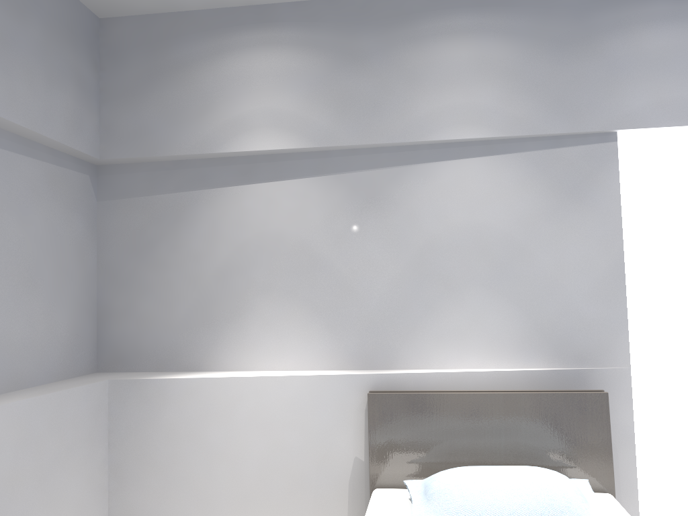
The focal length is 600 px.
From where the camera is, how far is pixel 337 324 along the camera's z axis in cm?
294

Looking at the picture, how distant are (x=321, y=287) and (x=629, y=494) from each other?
1704mm

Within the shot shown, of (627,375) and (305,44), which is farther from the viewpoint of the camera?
(305,44)

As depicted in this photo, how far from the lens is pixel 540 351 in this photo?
279cm

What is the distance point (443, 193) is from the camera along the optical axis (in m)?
2.91

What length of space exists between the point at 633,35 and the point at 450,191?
1108 millimetres

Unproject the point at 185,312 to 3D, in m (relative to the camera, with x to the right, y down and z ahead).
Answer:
(-0.81, 0.28, 3.07)

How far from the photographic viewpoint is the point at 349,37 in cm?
295

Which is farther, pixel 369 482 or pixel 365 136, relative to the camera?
pixel 365 136

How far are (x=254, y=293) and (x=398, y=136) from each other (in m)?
1.06

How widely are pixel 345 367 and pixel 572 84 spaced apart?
1729mm

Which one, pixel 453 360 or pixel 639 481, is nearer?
pixel 453 360

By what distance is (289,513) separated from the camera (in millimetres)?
2740

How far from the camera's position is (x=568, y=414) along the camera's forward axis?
2.55m

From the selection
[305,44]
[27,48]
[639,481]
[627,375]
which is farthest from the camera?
[639,481]

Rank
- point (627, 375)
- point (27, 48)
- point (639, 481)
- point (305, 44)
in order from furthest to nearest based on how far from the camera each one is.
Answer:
point (639, 481) > point (305, 44) > point (627, 375) > point (27, 48)

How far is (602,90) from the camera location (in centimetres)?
279

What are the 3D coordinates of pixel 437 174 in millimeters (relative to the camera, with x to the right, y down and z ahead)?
(459, -409, 2916)

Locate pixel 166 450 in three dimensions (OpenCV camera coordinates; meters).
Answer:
(-0.83, 0.90, 2.78)

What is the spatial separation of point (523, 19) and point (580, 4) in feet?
0.89

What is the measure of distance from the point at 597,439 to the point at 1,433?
235 cm

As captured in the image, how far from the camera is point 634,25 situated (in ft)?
9.17

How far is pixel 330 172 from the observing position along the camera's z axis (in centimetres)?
300
